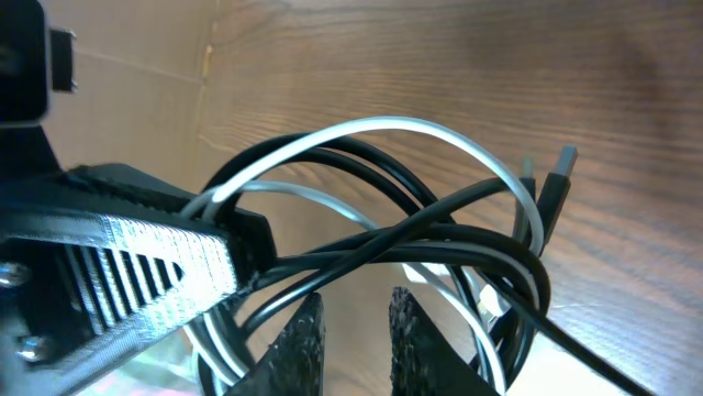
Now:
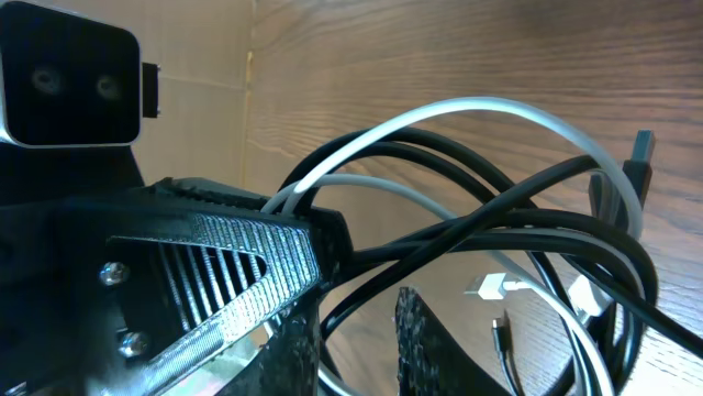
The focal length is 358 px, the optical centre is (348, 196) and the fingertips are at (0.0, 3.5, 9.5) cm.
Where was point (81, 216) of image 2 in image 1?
out of view
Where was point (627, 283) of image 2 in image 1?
[526, 294]
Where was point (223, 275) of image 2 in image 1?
[137, 280]
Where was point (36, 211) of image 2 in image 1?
out of view
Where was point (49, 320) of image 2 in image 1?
out of view
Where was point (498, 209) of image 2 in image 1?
[420, 222]
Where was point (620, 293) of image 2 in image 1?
[519, 303]
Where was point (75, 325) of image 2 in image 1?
out of view
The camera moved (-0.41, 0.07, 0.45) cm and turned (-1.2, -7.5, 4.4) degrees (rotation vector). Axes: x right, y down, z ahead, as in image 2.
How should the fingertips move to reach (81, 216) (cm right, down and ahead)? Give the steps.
Match in image 1: out of view, so can't triangulate
Estimated depth ~ 9.7 cm
Right of the camera = (x - centre x) * depth / focal length = (81 - 348) * 9.7 / 358 = -7.2 cm
Down from the camera = (y - centre y) * depth / focal length = (216 - 196) * 9.7 / 358 = 0.5 cm
Offset = (right, down, depth) - fingertips = (-7.2, 0.5, 9.7) - (0.0, 3.5, 9.5) = (-7.2, -3.0, 0.2) cm
Is that point where the fingertips would close? no
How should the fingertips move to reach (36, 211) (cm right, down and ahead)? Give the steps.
Match in image 1: out of view, so can't triangulate
Estimated depth ~ 9.8 cm
Right of the camera = (x - centre x) * depth / focal length = (36 - 348) * 9.8 / 358 = -8.5 cm
Down from the camera = (y - centre y) * depth / focal length = (211 - 196) * 9.8 / 358 = 0.4 cm
Offset = (right, down, depth) - fingertips = (-8.5, 0.4, 9.8) - (0.0, 3.5, 9.5) = (-8.5, -3.1, 0.3) cm
Is that point where the fingertips would close? no
